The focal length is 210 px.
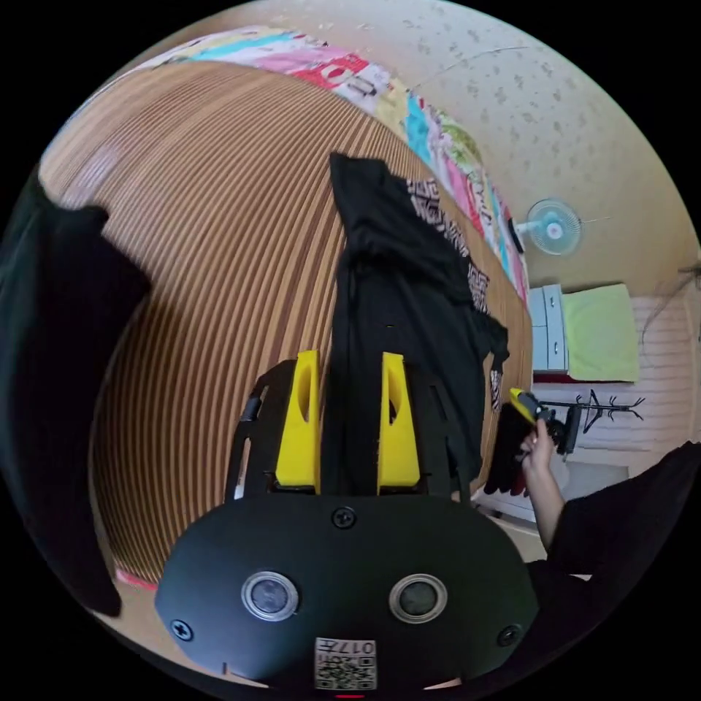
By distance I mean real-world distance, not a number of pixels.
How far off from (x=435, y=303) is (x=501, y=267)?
27.97 inches

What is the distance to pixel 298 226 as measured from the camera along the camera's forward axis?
0.21 metres

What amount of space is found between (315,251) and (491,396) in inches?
27.09

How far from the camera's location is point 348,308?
0.25 metres

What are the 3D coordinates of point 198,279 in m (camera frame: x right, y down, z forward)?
(-0.149, -0.077, 0.157)

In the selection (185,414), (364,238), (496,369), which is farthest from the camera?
(496,369)

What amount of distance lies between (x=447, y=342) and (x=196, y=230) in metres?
0.43

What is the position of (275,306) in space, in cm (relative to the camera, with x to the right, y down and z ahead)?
(-8.2, -5.6, 20.6)

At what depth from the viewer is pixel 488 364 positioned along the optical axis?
57.2 cm

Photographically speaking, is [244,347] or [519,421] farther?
[519,421]

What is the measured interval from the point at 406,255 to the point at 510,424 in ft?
2.60

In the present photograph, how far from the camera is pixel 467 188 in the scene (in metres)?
0.62

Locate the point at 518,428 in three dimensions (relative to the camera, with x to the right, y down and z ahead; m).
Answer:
(0.676, 0.285, 0.646)

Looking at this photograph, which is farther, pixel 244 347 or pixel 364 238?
pixel 364 238

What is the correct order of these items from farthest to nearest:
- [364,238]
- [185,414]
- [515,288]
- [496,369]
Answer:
[515,288] > [496,369] > [364,238] > [185,414]

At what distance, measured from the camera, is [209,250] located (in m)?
0.16

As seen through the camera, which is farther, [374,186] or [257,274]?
[374,186]

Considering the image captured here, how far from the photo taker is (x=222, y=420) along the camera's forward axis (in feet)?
0.57

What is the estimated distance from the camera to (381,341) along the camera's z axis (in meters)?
0.28

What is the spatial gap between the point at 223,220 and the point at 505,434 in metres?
1.02

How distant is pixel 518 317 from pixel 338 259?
106.6 cm

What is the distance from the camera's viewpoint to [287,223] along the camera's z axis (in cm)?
20.8

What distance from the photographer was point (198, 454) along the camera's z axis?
15.6 cm
